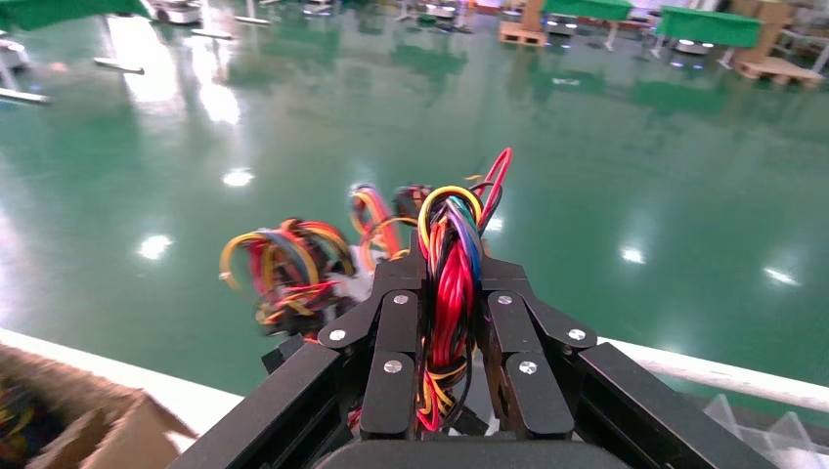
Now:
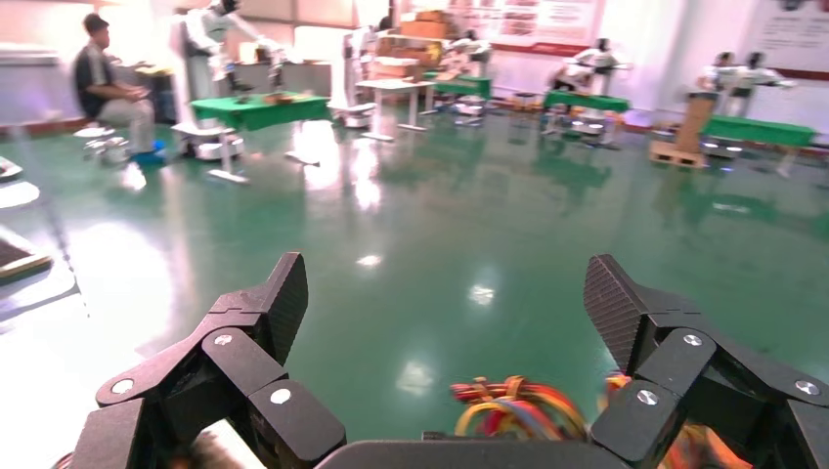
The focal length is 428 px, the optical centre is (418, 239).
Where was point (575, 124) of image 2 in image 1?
[429, 8]
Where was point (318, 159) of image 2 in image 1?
[140, 65]
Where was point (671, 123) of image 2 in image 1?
[518, 2]
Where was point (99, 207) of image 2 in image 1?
out of view
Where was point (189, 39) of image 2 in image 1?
out of view
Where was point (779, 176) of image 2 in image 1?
[606, 50]
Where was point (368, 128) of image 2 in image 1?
[198, 23]
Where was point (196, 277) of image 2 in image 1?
[7, 220]
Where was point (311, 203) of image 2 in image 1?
[143, 118]
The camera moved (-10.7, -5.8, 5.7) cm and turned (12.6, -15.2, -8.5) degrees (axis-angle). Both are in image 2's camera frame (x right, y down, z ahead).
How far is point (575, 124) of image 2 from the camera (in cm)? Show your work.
Match in image 1: (429, 8)
Lens distortion: small
With the camera's turn undone = (429, 8) rotated by (-12.6, 15.2, 8.5) degrees = (567, 122)
Parallax in x = 567 - 575 = -8 px, too small to triangulate
Depth by eye ≈ 668.5 cm
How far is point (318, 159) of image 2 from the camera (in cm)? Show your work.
Match in image 1: (140, 65)
Lens distortion: small
With the camera's turn undone = (140, 65) rotated by (-12.6, 15.2, 8.5) degrees = (309, 156)
Parallax in x = 309 - 318 = -9 px, too small to triangulate
Depth by eye ≈ 428.9 cm
